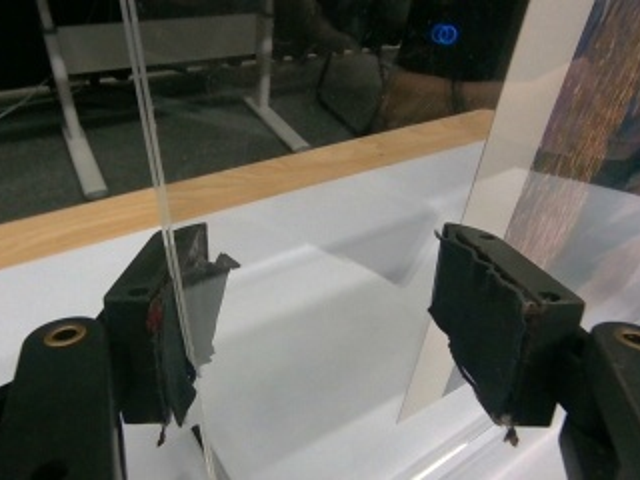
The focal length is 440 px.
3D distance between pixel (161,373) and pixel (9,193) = 1.5m.
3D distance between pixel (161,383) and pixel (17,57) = 2.1m.
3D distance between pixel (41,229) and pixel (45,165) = 1.3m.
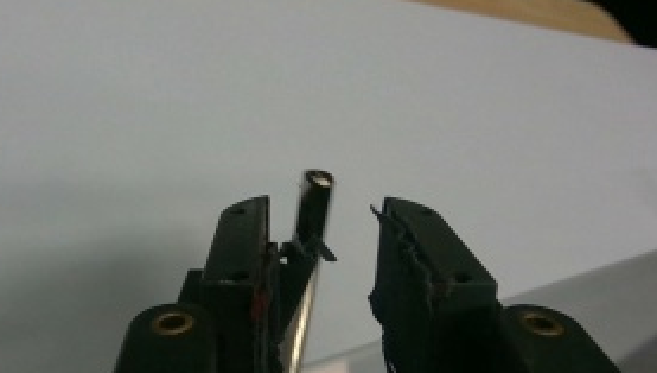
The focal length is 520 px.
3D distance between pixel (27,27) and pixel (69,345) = 0.1m.
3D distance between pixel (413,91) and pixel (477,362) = 0.2m.
